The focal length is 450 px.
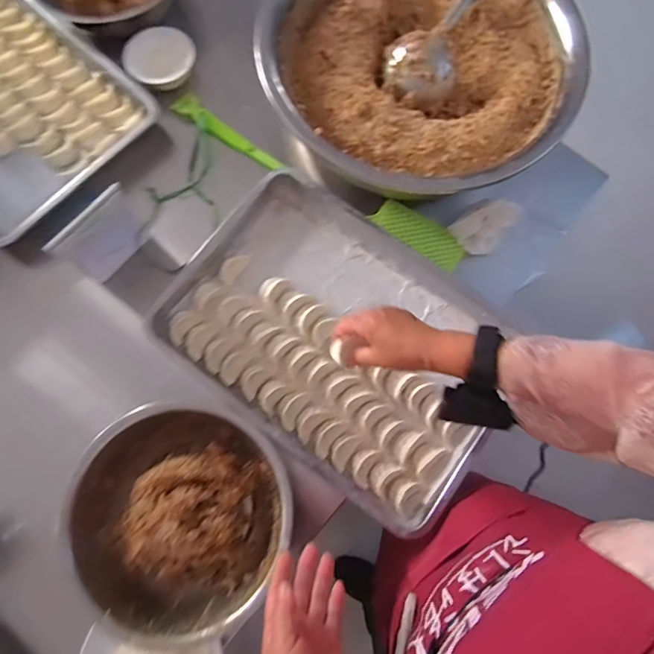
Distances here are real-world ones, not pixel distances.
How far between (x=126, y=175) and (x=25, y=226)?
18.4 centimetres

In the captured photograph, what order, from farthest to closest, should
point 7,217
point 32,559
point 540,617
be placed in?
1. point 7,217
2. point 32,559
3. point 540,617

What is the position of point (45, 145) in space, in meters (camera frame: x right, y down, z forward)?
(-0.468, -0.301, 0.752)

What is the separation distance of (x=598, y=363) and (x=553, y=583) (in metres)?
0.18

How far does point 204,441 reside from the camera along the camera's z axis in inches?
26.01

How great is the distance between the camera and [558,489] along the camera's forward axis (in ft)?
3.56

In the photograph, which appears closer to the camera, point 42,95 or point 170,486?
point 170,486

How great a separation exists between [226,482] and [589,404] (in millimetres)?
430

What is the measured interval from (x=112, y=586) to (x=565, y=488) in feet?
3.21

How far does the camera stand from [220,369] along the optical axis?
0.66 m

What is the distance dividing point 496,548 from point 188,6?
43.11 inches

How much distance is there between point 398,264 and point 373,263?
4.0 centimetres

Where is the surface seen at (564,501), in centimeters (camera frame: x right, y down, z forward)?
(56.8, 41.7, 108.0)

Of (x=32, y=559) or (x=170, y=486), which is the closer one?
(x=170, y=486)

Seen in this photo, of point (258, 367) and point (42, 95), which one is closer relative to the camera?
point (258, 367)

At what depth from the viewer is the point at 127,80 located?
748mm

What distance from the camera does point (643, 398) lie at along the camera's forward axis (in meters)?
0.33

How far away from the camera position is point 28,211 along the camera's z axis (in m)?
0.72

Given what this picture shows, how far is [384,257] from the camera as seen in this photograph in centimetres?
72.0

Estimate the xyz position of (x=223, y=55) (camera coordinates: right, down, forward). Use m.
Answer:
(-0.216, -0.565, 0.941)

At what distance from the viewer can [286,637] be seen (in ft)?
1.24

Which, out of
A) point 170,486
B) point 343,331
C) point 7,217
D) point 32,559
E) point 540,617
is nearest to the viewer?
point 540,617

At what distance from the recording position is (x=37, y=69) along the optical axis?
78.2 centimetres
